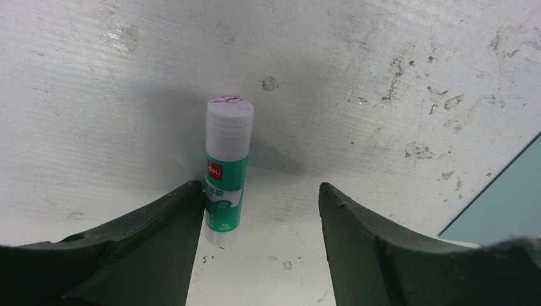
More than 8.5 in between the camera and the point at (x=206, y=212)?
no
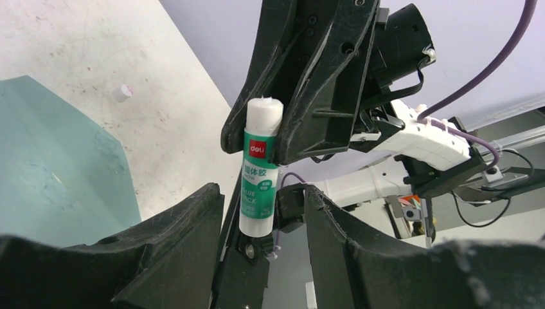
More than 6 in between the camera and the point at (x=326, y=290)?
no
